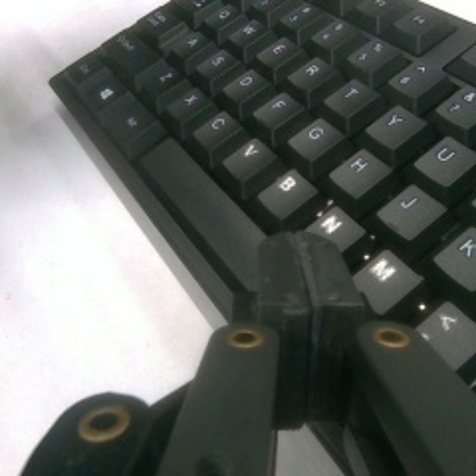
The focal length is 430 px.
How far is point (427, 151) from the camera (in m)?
0.125
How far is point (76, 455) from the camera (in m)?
0.050
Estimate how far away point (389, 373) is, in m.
0.061
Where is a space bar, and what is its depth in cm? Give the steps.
Pixel: (223, 231)
Edges: (186, 233), (228, 197)
Span in the image = √((228 - 186)² + (233 - 197)²) = 55 px
Actual span ≈ 1.7 cm
Distance from the camera = focal length · actual span / span in the image = 430 · 1.7 / 55 = 13.3 cm
